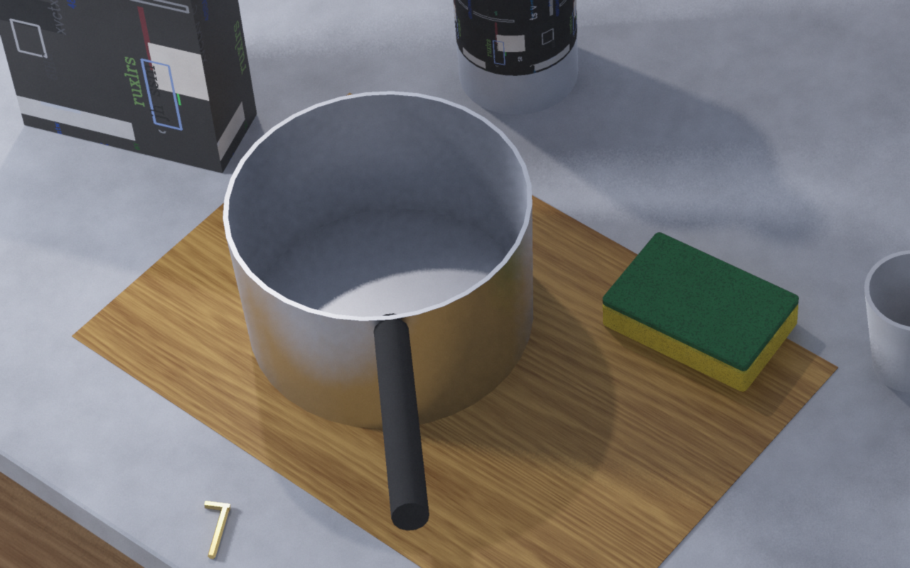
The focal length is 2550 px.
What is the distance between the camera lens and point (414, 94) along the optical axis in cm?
170.7

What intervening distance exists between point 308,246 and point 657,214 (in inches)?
9.65

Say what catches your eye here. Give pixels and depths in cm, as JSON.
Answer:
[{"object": "sponge", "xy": [700, 311], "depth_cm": 168.3}]

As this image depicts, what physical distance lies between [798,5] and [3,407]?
2.176ft

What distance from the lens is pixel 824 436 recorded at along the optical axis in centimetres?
164.8

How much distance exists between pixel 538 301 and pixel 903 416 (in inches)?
10.17

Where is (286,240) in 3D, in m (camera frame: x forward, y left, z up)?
(1.765, 0.116, 0.030)

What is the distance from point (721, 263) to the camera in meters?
1.709

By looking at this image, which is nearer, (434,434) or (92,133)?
(434,434)

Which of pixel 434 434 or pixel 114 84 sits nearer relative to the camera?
pixel 434 434

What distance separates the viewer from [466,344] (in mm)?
1627

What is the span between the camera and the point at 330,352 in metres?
1.615

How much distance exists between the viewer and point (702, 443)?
5.407ft

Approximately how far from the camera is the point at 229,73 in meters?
1.795

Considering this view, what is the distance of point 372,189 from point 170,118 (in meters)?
0.155

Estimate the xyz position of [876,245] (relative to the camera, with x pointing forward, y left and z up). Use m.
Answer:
(1.751, -0.289, 0.027)

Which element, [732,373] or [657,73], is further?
[657,73]

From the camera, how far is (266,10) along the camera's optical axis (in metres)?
1.938
